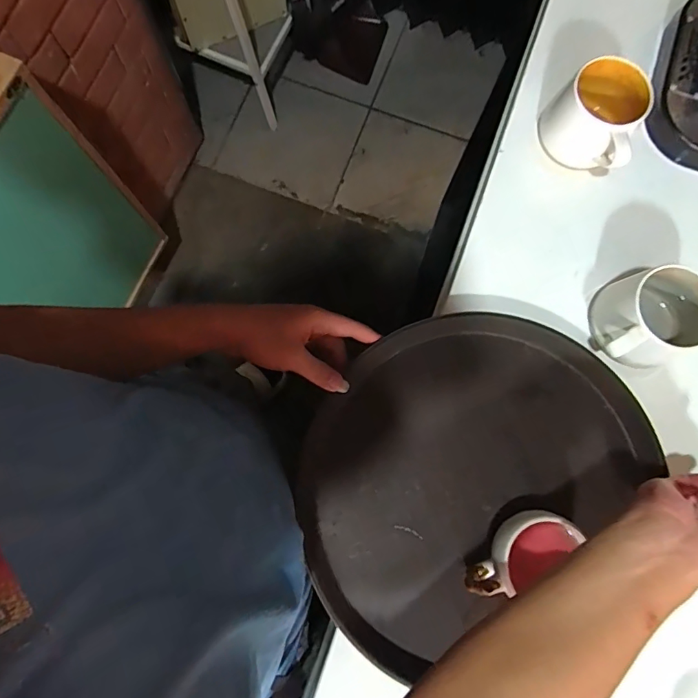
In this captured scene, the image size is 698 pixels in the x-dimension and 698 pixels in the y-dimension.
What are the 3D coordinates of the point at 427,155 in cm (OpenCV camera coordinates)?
(25.1, -62.1, 151.6)

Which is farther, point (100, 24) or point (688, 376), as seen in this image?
point (100, 24)

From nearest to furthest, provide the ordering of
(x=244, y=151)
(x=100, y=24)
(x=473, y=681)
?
(x=473, y=681) < (x=100, y=24) < (x=244, y=151)

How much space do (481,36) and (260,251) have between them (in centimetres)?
107.9

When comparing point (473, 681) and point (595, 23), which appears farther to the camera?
point (595, 23)

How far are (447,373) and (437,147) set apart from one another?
4.103 feet

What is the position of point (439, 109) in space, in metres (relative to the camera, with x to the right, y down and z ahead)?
(0.346, -0.915, 1.801)

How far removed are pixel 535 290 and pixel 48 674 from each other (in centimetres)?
47.9

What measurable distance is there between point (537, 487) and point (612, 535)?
120mm

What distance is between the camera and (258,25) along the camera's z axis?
137.1cm

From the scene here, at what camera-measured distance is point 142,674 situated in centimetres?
19.0

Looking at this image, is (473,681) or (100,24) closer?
(473,681)

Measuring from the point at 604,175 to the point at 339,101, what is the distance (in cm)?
130.1

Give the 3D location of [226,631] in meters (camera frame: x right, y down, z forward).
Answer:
(-0.065, 0.149, 0.249)

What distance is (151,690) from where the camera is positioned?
0.620 ft

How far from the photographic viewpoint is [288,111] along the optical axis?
1.602m

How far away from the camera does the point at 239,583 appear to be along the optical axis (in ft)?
0.948

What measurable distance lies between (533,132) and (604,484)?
1.235 feet

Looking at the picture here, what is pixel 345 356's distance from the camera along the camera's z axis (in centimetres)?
45.9

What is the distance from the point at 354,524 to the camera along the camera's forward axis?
0.443 m

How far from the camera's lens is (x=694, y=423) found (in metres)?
0.471

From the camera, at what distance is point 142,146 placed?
49.86 inches

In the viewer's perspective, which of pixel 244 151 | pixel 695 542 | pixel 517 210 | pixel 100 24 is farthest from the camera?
pixel 244 151
